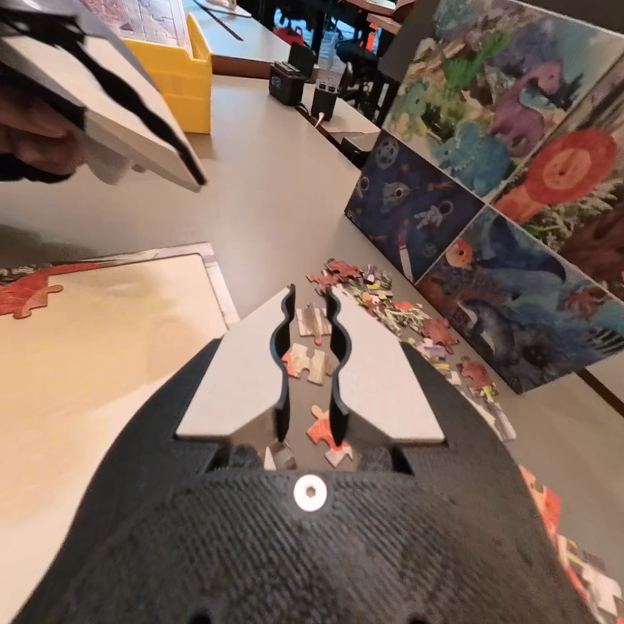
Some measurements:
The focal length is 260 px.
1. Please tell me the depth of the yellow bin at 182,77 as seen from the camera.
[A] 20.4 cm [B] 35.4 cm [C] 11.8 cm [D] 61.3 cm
[B]
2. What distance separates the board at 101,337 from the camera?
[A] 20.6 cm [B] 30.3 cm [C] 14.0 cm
[A]
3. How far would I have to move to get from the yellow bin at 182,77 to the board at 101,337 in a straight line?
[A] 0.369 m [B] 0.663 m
[A]
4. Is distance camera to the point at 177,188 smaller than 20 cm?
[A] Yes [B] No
[B]
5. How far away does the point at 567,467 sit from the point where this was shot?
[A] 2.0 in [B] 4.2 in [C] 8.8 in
[C]
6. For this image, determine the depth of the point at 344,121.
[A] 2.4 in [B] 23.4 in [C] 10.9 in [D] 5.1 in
[B]
